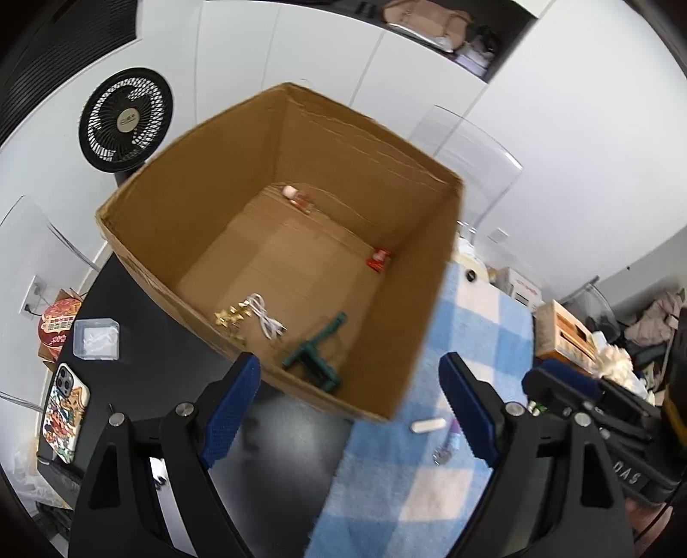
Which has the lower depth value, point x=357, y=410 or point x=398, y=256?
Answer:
point x=357, y=410
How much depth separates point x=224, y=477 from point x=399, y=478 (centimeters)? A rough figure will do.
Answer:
6
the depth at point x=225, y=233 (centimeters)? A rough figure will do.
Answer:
37
